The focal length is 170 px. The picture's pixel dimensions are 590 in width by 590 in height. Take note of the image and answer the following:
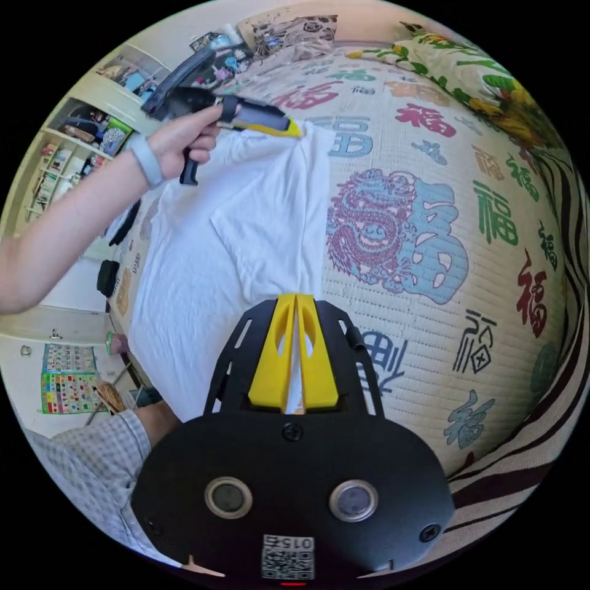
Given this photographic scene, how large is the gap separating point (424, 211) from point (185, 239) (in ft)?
1.446

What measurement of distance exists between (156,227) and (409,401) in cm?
68.9

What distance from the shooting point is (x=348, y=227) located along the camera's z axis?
0.677 feet

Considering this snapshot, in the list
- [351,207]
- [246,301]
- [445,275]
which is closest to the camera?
[445,275]

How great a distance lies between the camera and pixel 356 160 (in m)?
0.210

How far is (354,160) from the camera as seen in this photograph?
0.694 ft

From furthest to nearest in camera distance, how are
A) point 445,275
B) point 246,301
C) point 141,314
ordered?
point 141,314, point 246,301, point 445,275

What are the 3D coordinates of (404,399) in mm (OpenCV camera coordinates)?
(136, 123, 165)

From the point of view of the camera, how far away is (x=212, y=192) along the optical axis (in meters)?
0.313

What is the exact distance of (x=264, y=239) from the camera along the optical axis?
0.248 meters

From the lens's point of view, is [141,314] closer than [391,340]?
No

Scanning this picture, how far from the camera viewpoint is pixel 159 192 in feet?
1.569

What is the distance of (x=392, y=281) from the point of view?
0.602ft

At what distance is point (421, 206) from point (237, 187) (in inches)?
12.34

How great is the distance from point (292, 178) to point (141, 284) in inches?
19.61

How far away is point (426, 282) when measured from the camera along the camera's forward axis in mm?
170

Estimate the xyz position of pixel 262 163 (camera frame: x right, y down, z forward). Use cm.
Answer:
(-6.0, -26.0, 27.1)

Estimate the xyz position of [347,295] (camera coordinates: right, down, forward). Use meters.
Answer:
(0.064, -0.003, 0.201)

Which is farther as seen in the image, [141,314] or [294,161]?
[141,314]

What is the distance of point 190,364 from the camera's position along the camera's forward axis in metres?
0.292

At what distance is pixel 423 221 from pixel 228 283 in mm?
299

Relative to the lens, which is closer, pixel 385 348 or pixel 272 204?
pixel 385 348

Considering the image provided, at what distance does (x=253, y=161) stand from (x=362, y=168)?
0.714 ft
